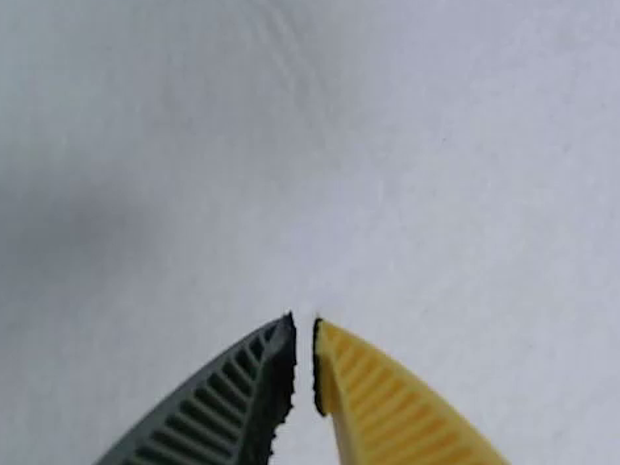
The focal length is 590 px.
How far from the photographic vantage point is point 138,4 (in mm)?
189

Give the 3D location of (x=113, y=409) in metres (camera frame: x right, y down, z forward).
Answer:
(-0.058, 0.052, 0.180)

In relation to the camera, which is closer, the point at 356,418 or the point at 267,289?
the point at 356,418

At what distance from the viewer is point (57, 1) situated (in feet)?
0.621

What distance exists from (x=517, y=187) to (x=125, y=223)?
0.123 meters

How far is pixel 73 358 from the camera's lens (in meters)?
0.180

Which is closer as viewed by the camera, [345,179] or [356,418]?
[356,418]

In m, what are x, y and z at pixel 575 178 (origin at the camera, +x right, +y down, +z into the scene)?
(0.086, -0.018, 0.188)

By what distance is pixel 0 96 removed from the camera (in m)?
0.187

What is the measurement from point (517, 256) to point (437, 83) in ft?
0.200

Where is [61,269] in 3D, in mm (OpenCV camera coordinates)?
(-74, 11, 182)

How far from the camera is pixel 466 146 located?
188mm

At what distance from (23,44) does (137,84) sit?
36 millimetres

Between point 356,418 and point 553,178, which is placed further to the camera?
point 553,178

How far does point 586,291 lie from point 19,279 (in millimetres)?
174

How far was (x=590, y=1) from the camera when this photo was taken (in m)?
0.193

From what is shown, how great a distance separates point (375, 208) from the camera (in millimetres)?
186

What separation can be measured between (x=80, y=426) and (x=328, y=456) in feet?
0.241

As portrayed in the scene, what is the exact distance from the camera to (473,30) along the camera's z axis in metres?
0.191

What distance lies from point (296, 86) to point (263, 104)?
12mm

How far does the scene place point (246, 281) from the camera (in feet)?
0.601
